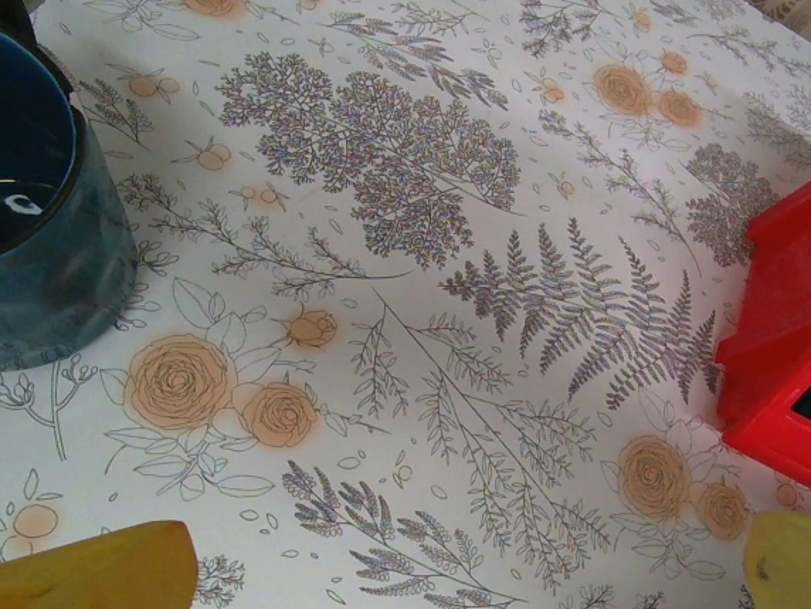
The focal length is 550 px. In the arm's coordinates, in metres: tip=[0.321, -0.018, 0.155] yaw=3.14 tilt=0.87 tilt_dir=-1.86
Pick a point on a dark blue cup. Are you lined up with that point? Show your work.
Dark blue cup: at (44, 213)
Going straight down, the gripper lands at: (356, 553)
Offset right in the image: about -0.098 m
Offset up in the image: about 0.084 m
Image right, in the arm's axes = (cos(yaw), sin(yaw)) = (cos(3.14), sin(3.14)) = (-1.000, 0.002)
Image up, in the arm's axes = (-sin(yaw), cos(yaw)) = (-0.002, -1.000)
Move = offset right * image right + offset up * image up = -0.098 * (-1.000, 0.002) + 0.084 * (-0.002, -1.000) = (0.098, -0.084) m
New position = tip + move = (0.321, -0.018) + (0.098, -0.084) = (0.419, -0.102) m
Length of the move = sqrt(0.098^2 + (-0.084)^2) = 0.129 m
Lined up (within 0.02 m)? 0.129 >= 0.02, so no
